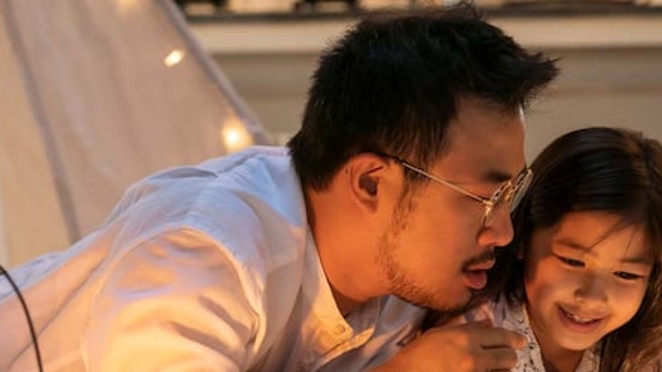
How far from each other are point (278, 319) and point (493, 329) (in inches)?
9.7

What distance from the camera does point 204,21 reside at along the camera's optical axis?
4.56m

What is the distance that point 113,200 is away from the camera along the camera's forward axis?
10.3 feet

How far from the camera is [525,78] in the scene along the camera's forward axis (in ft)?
5.82

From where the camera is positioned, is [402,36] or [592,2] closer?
[402,36]

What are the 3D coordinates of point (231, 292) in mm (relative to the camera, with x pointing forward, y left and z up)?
(1670, 106, -113)

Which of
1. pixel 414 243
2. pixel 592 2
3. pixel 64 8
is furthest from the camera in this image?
pixel 592 2

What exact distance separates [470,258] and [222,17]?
2864mm

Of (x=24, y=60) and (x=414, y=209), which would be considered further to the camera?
(x=24, y=60)

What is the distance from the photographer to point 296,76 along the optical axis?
4506mm

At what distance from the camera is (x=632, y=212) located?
1.97 meters

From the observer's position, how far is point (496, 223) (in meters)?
1.76

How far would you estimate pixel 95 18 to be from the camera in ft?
10.1

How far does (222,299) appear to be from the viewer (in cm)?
166

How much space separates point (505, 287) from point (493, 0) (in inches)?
118

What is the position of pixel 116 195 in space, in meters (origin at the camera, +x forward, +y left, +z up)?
(3.14, 0.42, -0.02)

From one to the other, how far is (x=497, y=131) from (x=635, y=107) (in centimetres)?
277

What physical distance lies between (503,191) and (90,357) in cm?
49

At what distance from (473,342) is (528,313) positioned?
35 centimetres

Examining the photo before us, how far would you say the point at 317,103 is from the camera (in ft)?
6.00

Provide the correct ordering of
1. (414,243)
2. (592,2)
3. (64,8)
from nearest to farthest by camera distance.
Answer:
1. (414,243)
2. (64,8)
3. (592,2)

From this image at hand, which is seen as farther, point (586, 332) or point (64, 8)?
point (64, 8)

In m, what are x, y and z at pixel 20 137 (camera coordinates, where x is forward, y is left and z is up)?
(3.19, 0.62, 0.10)
